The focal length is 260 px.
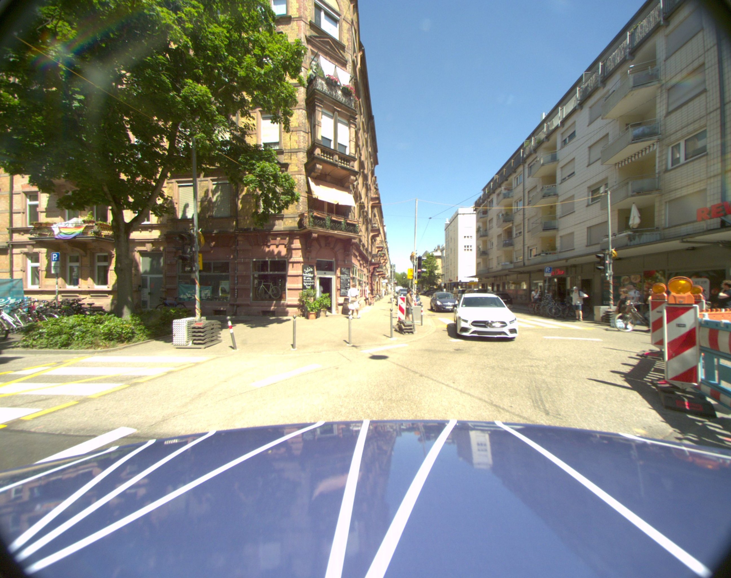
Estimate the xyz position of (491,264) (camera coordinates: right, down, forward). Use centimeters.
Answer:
(1640, -355, 3389)

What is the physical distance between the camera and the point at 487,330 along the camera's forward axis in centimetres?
781

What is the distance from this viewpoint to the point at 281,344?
26.6 ft

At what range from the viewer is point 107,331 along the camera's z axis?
7344mm

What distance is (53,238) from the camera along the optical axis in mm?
13181

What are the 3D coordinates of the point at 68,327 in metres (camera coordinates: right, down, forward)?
(-8.56, 1.01, 7.37)

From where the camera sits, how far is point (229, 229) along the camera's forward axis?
13.2 m

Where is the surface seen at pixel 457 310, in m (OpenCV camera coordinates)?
(3.44, 0.72, 9.77)

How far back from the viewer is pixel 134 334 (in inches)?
324

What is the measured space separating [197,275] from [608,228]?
24.0 meters

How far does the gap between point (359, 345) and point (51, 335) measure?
835 cm

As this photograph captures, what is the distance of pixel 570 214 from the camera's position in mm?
19043

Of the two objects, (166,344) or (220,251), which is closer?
(166,344)

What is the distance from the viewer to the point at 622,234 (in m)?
13.8

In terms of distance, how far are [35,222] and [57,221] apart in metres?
2.35

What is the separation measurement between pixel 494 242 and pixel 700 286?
75.4 feet

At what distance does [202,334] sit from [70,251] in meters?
14.1

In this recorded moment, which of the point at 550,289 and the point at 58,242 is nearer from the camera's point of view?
the point at 58,242

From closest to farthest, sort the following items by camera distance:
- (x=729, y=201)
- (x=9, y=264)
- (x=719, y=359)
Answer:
(x=719, y=359), (x=729, y=201), (x=9, y=264)

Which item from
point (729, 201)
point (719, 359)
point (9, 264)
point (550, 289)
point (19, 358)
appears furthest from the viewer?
point (550, 289)

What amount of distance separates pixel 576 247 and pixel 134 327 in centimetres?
2507

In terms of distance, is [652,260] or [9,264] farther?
[9,264]

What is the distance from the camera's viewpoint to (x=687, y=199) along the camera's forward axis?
38.4 feet
